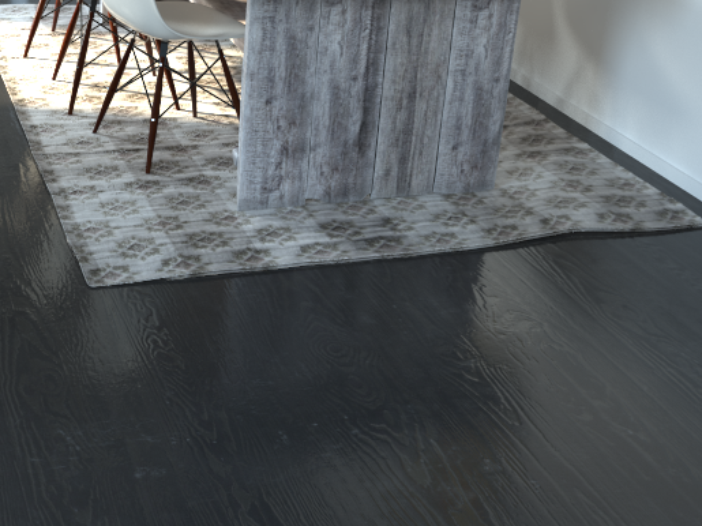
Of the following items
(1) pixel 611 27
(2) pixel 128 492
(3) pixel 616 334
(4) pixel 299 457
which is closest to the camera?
(2) pixel 128 492

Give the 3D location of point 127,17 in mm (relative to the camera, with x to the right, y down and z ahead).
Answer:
(-677, -746, 3586)

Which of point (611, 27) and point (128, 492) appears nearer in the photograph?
point (128, 492)

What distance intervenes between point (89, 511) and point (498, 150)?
1953 mm

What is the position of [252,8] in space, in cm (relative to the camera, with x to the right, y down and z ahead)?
(-27, -69, 326)

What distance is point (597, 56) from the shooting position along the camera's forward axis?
4374mm

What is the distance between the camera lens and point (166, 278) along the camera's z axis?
3.13 metres

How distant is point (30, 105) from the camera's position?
4166 millimetres

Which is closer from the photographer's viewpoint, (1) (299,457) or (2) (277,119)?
(1) (299,457)

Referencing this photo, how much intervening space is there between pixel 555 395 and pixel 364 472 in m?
0.56

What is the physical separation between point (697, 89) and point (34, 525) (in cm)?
259

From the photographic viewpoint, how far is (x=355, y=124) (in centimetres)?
355

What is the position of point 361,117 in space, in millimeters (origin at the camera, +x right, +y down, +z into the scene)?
(32, -426, 3544)

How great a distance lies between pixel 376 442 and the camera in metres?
2.59

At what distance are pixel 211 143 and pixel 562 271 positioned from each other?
1.27 m

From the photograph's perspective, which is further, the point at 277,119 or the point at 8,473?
the point at 277,119

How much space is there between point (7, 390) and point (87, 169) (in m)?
1.23

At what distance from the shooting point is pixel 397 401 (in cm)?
273

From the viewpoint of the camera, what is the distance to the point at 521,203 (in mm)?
3763

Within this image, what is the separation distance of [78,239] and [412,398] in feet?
3.56

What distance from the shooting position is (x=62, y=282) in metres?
3.06

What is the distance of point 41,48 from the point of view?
15.6 feet

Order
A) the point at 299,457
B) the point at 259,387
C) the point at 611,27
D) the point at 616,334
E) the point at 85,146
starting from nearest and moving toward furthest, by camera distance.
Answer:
1. the point at 299,457
2. the point at 259,387
3. the point at 616,334
4. the point at 85,146
5. the point at 611,27
